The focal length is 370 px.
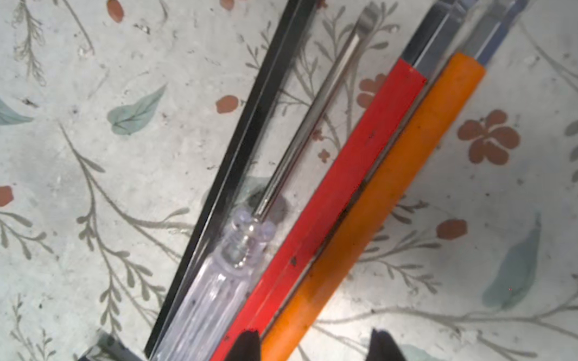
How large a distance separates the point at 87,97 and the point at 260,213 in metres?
0.07

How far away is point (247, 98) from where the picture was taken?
0.399 ft

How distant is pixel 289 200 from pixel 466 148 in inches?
2.34

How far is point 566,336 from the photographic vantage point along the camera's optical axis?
0.12 metres

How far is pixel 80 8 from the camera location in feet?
0.42

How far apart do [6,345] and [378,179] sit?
170 millimetres

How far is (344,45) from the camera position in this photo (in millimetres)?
110

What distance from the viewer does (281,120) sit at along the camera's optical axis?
120 mm

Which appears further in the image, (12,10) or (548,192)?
(12,10)

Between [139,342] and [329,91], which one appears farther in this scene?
[139,342]

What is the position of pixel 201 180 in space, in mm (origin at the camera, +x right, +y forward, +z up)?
(-30, 132, 1)

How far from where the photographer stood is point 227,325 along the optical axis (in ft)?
0.44

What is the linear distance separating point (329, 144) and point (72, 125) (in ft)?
0.31

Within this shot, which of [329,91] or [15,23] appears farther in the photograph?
[15,23]

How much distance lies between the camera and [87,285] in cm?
15.3

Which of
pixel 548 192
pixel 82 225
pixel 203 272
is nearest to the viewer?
pixel 548 192

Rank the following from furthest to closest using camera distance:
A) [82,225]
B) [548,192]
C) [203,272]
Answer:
1. [82,225]
2. [203,272]
3. [548,192]

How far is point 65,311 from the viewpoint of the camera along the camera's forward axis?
158 millimetres

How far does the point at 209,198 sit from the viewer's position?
0.13 meters

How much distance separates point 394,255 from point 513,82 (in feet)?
0.20

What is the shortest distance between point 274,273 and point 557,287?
0.09m

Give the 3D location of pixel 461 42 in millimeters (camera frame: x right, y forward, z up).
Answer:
(51, 101, 38)

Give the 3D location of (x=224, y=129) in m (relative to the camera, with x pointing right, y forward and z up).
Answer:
(-0.022, 0.126, 0.017)
